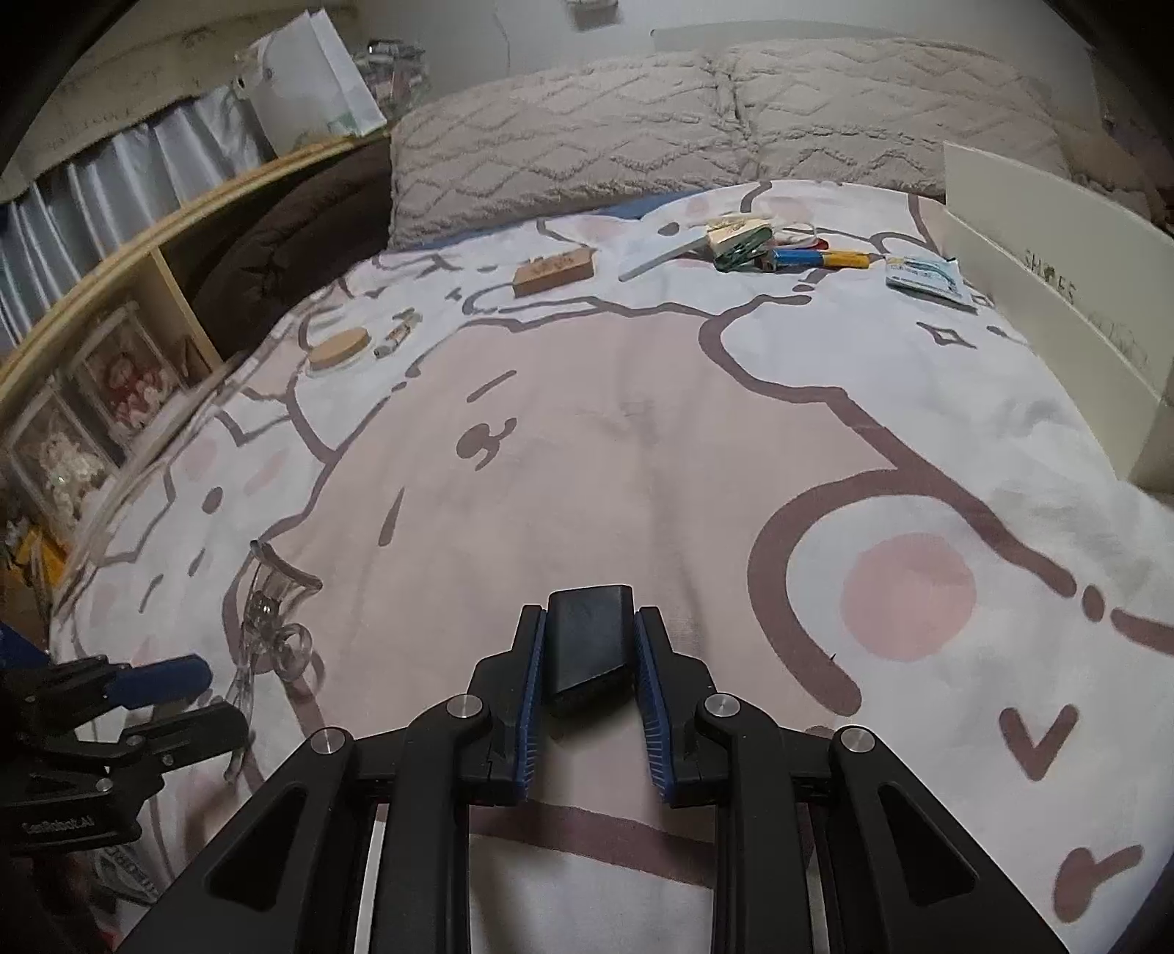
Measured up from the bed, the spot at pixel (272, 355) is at 35 mm.
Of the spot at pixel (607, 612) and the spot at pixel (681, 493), the spot at pixel (607, 612) is higher.
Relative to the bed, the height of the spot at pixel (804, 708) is 0 mm.
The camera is 115 mm above the bed.
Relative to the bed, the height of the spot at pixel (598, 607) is 21 mm.
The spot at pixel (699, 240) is 16 mm above the bed.
